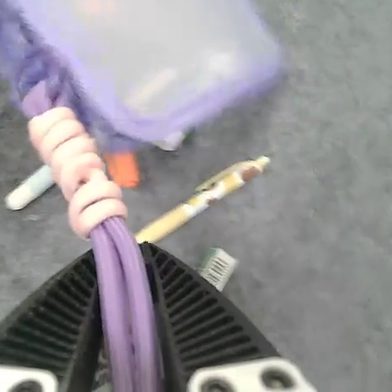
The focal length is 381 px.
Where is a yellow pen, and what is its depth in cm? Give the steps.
Location: (203, 199)
Edge pixels: (196, 188), (208, 206)
Size in the image = √((208 − 196)² + (206 − 188)²) = 22 px
Physical size ≈ 1.6 cm
Depth = focal length × physical size / size in the image = 381 × 1.6 / 22 = 27.7 cm
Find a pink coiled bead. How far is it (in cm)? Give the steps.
Location: (75, 169)
Edge pixels: (56, 179), (100, 158)
Size in the image = √((100 − 56)² + (179 − 158)²) = 49 px
Physical size ≈ 1.6 cm
Depth = focal length × physical size / size in the image = 381 × 1.6 / 49 = 12.4 cm
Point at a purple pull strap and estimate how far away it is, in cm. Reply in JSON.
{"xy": [115, 236], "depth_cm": 11.0}
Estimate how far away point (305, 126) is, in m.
0.307
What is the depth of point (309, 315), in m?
0.278
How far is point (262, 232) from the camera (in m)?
0.280
